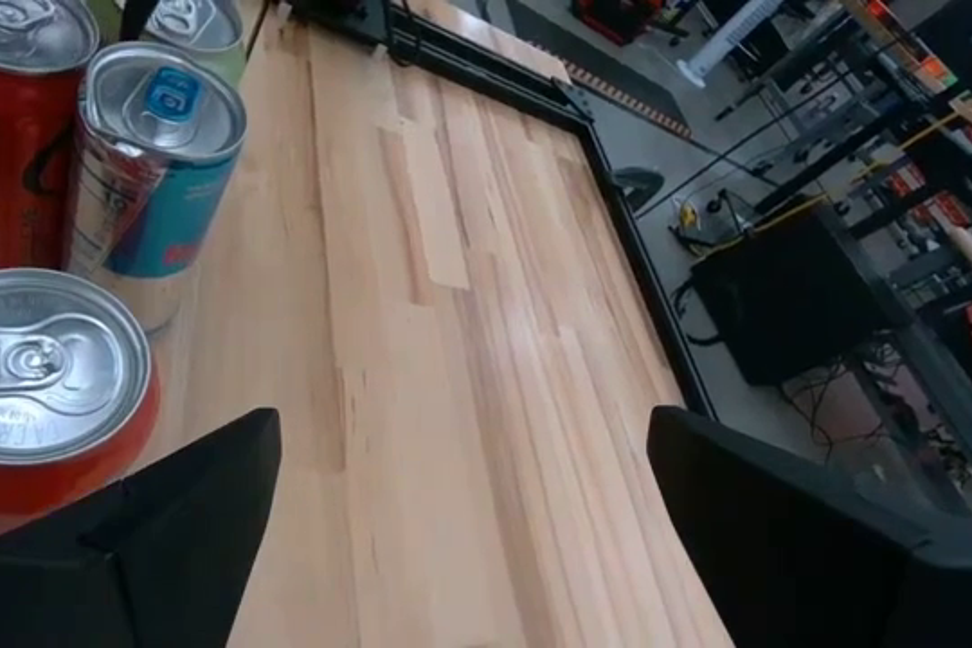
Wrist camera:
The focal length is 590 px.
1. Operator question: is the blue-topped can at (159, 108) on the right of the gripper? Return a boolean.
False
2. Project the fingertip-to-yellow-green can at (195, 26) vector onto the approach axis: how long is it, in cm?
Roughly 16.8cm
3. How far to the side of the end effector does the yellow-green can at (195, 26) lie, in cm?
10.1cm to the left
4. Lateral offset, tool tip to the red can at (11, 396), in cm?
10.7cm to the left
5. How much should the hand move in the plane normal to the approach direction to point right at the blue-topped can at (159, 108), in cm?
9.6cm to the left / 5.6cm up
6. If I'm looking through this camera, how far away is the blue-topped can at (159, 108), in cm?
Roughly 19.2cm
